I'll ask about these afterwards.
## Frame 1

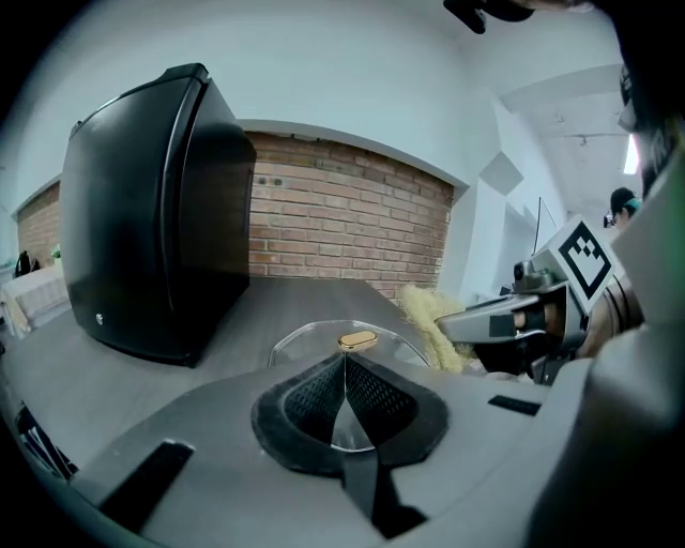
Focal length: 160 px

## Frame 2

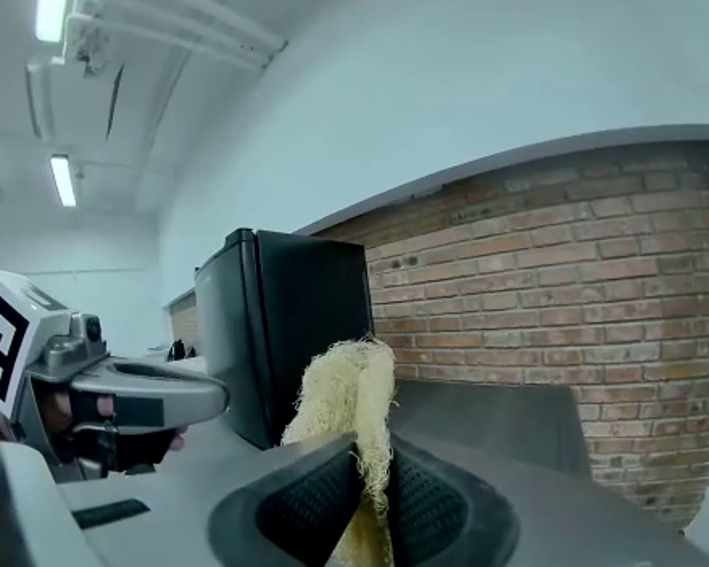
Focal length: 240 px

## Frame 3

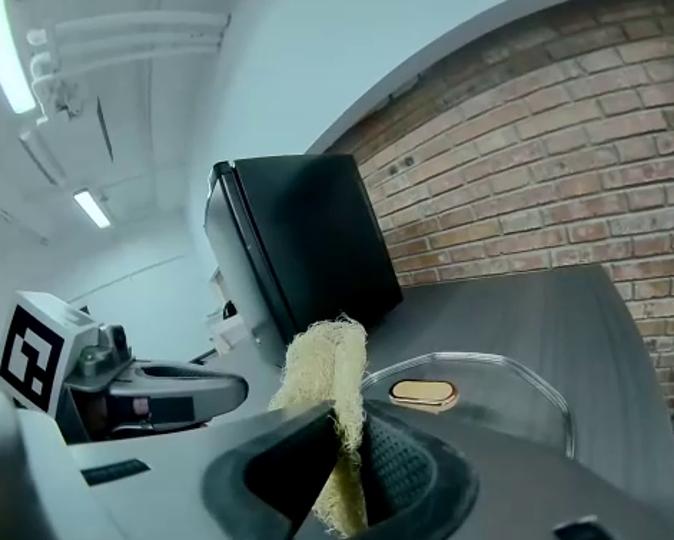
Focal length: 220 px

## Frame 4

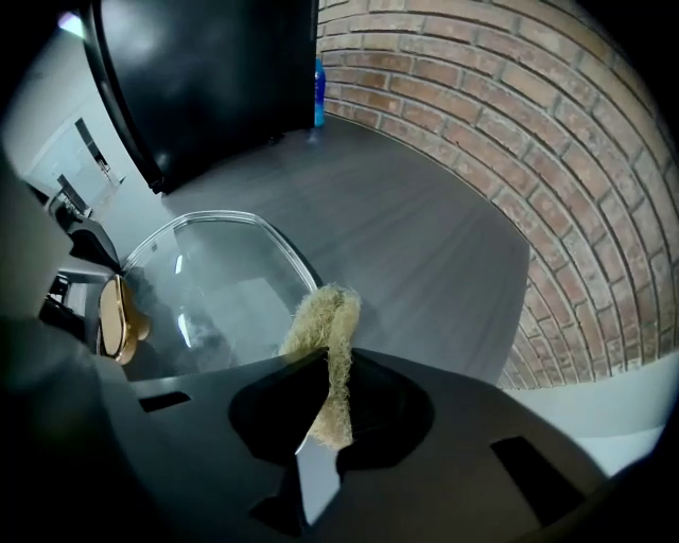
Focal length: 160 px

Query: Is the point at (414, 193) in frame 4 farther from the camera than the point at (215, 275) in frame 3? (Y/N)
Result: N.
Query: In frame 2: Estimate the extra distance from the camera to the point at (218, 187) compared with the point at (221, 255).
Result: Roughly 116.9cm.
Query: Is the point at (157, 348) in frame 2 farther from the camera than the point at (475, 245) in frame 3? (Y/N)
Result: Y.
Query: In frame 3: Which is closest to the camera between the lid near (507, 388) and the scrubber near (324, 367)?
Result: The scrubber.
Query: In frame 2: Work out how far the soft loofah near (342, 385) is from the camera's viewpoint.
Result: Roughly 11.2cm.
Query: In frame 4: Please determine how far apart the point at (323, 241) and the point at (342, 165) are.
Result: Roughly 17.7cm.
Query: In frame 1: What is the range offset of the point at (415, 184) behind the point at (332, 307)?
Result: Roughly 31.1cm.
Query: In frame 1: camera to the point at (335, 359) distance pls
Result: Roughly 9.6cm.
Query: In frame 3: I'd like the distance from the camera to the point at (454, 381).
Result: Roughly 26.0cm.
